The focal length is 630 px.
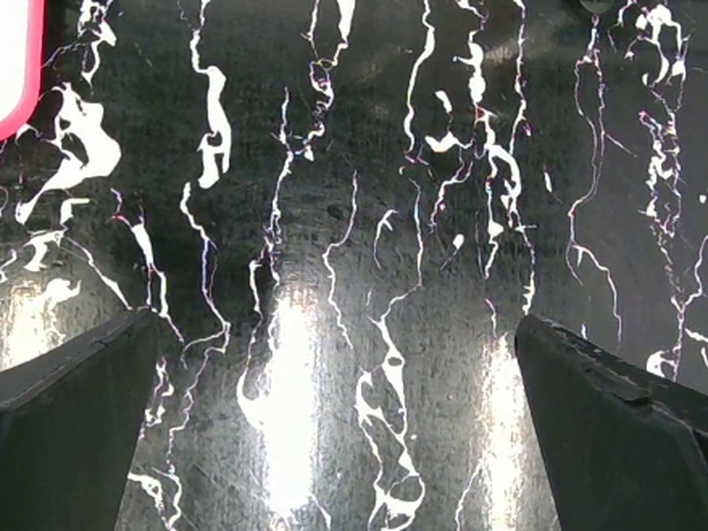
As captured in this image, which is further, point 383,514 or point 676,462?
point 383,514

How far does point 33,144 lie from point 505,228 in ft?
0.712

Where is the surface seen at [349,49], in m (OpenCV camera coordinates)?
(-0.002, -0.100, 0.288)

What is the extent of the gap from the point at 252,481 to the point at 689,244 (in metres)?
0.266

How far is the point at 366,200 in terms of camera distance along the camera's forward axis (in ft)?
0.959

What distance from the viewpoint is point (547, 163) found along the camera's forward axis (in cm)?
32.2

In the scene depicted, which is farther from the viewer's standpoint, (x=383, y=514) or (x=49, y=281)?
(x=383, y=514)

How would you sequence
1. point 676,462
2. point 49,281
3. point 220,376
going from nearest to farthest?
point 676,462 < point 49,281 < point 220,376

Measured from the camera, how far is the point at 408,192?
29.8 cm

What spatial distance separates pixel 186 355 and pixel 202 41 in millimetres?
135

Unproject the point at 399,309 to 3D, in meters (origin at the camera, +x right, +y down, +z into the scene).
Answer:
(0.021, 0.020, 0.298)

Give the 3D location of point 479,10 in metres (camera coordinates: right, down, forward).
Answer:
(0.062, -0.126, 0.308)

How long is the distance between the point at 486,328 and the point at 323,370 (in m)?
0.085

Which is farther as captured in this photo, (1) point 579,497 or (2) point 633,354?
(2) point 633,354

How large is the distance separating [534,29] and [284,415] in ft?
0.745

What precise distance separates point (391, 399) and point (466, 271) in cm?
7.2

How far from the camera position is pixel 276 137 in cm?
27.9

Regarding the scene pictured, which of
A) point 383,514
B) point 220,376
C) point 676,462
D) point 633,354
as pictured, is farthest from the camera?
point 633,354

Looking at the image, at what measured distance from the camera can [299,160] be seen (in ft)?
0.925

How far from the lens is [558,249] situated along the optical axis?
32.5 centimetres

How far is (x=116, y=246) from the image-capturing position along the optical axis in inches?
10.19

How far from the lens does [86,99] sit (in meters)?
0.254

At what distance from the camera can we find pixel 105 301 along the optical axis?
25.8 cm
